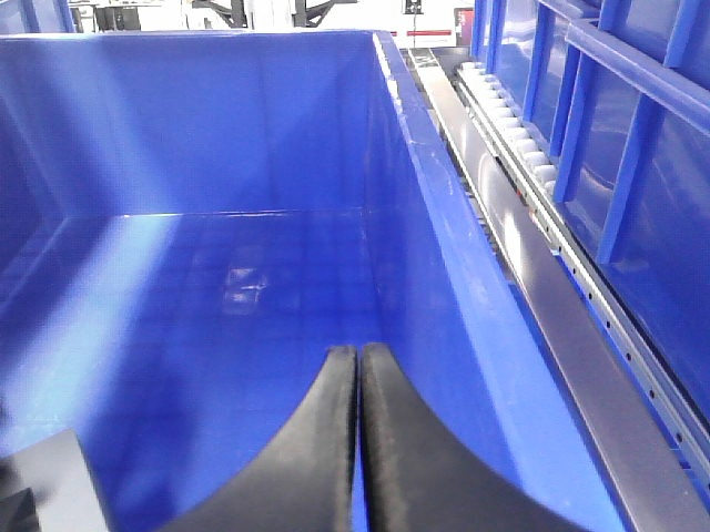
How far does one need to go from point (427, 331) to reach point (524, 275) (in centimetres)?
23.1

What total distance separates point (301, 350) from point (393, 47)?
9.41 inches

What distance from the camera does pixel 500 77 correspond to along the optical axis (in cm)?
82.5

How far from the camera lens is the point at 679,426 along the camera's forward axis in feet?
1.162

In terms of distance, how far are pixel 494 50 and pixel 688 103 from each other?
22.68 inches

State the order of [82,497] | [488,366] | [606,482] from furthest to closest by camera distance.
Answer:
[606,482] > [82,497] > [488,366]

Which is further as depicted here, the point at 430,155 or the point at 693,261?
the point at 693,261

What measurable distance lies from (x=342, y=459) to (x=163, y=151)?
47.9 centimetres

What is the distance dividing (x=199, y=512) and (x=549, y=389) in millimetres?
105

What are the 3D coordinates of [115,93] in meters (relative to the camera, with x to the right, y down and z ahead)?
(-0.203, -0.133, 0.475)

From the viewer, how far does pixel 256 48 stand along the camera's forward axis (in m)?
0.460

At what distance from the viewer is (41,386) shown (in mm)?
361

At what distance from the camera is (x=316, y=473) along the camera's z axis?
0.230ft

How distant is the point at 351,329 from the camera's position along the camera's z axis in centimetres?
40.3

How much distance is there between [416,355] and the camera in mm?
259

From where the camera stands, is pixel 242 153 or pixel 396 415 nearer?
pixel 396 415

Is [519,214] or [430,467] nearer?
[430,467]

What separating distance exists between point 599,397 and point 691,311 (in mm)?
87

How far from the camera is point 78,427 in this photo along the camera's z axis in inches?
13.15

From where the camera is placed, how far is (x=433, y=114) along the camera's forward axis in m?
0.733

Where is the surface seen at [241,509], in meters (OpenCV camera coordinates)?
(-0.012, 0.029, 0.062)

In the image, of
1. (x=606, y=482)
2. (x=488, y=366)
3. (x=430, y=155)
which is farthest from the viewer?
(x=606, y=482)

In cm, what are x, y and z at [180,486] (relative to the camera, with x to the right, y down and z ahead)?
(-9.3, 13.0, 30.1)
